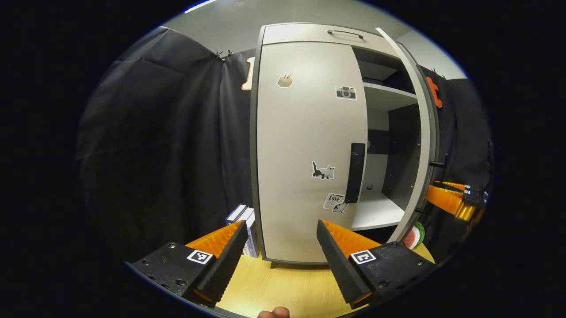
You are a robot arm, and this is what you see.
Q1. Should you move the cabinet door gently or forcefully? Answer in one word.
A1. Gently

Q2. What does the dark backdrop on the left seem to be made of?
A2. It seems to be made of black fabric.

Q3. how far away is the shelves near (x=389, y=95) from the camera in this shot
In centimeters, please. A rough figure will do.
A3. 27 cm

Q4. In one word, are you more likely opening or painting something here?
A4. Opening

